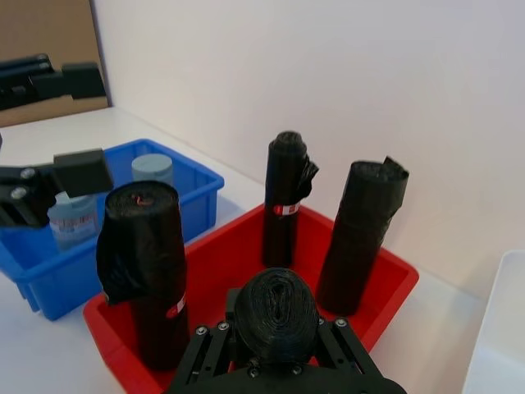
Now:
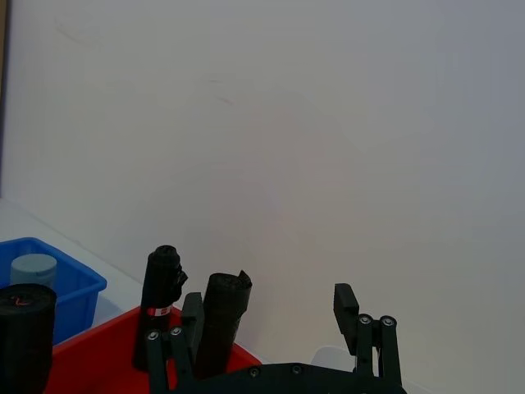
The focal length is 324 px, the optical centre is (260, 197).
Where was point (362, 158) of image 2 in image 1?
out of view
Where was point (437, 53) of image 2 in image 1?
out of view
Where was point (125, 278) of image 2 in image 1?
[239, 176]
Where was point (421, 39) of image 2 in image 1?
out of view
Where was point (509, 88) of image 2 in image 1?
out of view
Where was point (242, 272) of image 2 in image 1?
[388, 158]
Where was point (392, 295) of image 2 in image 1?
out of view
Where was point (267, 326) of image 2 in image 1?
[408, 224]
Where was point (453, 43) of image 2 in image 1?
out of view
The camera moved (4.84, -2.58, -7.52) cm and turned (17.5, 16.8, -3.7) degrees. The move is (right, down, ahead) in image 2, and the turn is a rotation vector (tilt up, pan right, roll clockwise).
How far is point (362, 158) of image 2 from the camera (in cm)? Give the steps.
Match in image 1: out of view, so can't triangulate
Depth by eye ≈ 39.8 cm
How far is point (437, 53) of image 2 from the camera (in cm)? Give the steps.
Match in image 1: out of view, so can't triangulate
Depth by eye ≈ 35.2 cm
